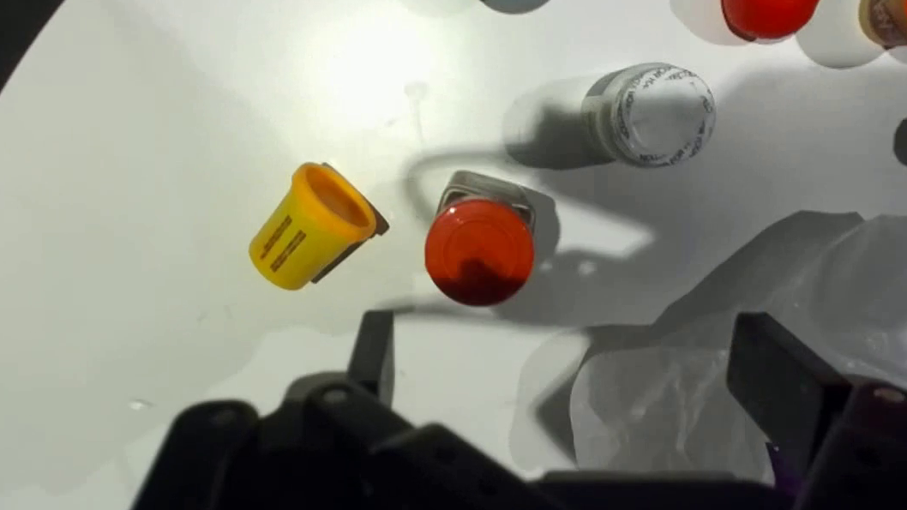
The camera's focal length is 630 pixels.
[request] Before the grasp: does the yellow-orange cup at [323, 219] fit within a 1.8 centimeters grip aperture?
[reply] No.
[request] How long would the yellow-orange cup at [323, 219] be if I held it up to a ruler (centimetres)?
[reply] 6.8 centimeters.
[request] Distance of the white bottle at [651, 116] from the lens (centimetres)?
[reply] 25.8 centimeters.
